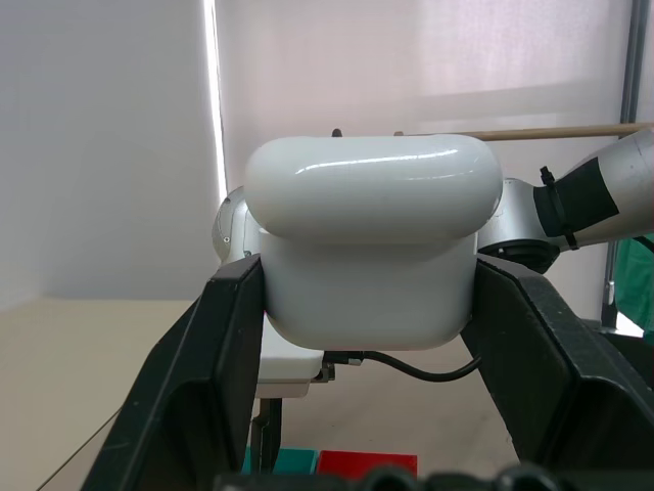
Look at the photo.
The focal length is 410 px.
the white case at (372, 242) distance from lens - 0.08 meters
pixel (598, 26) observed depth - 0.87 meters
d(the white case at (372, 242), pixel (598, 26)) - 1.09 meters
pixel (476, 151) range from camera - 0.08 meters
